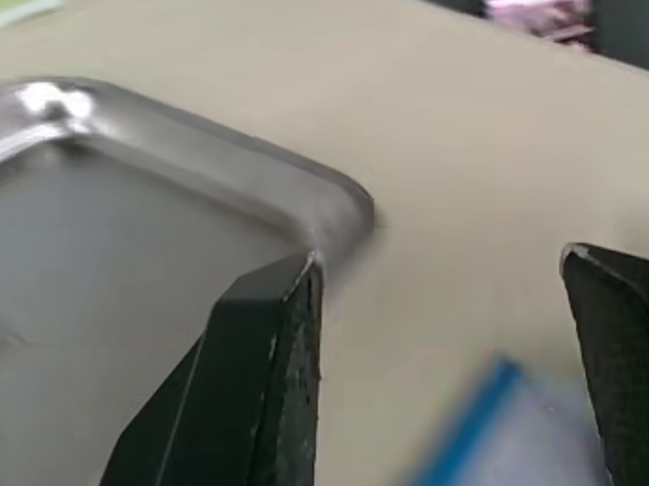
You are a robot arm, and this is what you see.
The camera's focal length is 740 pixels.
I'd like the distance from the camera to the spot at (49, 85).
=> approximately 0.415 m
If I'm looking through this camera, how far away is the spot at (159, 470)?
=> approximately 0.063 m
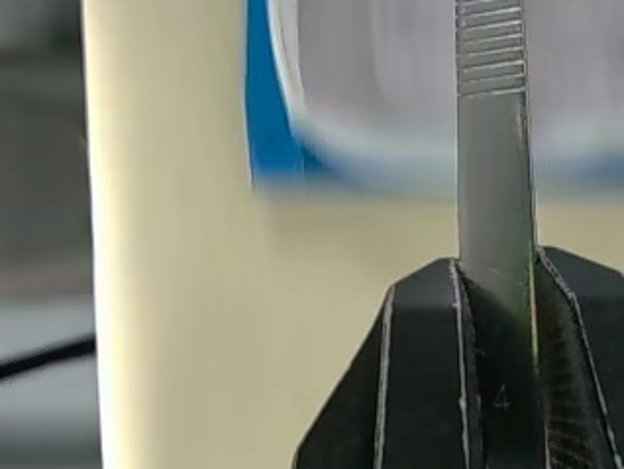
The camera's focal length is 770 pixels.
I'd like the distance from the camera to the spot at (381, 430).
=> approximately 0.064 m
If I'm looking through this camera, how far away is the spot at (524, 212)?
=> approximately 0.095 m
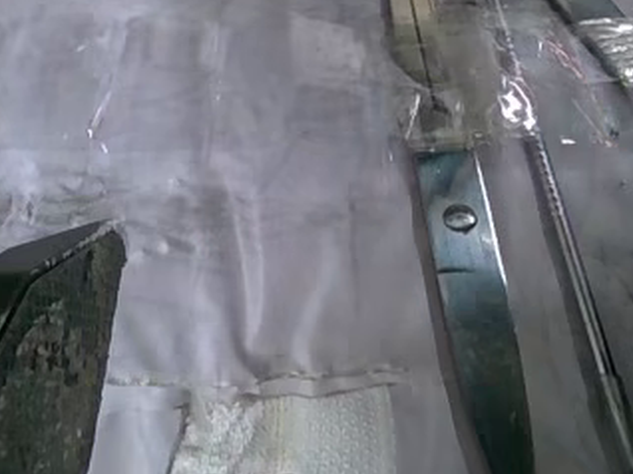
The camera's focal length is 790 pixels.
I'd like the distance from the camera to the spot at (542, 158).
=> approximately 0.119 m
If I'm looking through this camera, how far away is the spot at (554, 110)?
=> approximately 0.125 m
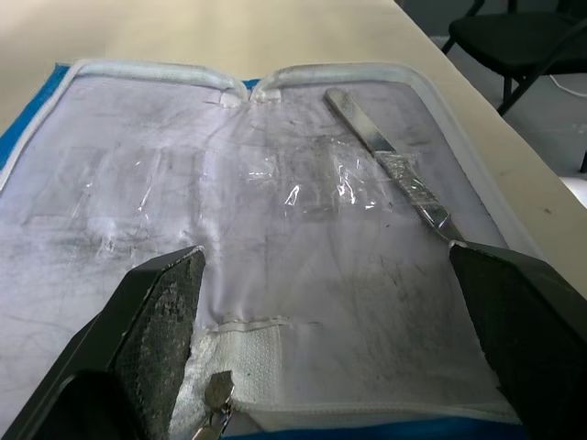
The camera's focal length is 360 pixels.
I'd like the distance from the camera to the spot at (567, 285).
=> approximately 0.066 m
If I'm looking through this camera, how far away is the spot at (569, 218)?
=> approximately 0.119 m
